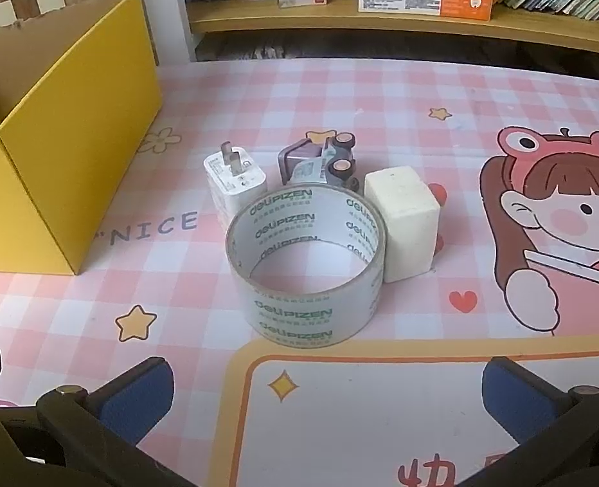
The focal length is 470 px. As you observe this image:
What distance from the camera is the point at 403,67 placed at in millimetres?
460

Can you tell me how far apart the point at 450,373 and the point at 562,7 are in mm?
486

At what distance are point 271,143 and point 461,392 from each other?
0.801ft

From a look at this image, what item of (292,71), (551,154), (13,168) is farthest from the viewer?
(292,71)

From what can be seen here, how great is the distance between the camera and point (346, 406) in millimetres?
227

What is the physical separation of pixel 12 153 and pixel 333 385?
0.698 ft

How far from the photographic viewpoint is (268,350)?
0.253 m

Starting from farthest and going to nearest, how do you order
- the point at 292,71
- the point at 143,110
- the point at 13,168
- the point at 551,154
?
the point at 292,71
the point at 143,110
the point at 551,154
the point at 13,168

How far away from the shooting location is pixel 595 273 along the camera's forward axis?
0.267m

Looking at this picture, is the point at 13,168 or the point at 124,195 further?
the point at 124,195

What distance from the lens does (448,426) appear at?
21.5 cm

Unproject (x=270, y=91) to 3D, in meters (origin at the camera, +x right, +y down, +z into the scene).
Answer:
(-0.029, -0.145, 0.443)

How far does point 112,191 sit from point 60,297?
0.097 metres

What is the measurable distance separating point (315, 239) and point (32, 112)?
7.60 inches

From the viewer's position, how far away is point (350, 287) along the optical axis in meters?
0.225

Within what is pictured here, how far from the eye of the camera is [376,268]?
0.766 feet

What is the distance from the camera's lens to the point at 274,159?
0.367m

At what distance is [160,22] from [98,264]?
305 millimetres

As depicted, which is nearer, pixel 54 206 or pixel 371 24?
pixel 54 206

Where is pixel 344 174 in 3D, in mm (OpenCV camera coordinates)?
(26, -41, 283)

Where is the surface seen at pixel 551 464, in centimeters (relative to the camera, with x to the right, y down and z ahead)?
(3.8, 3.3, 5.9)

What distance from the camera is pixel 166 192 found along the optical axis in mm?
352

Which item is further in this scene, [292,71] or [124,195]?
[292,71]
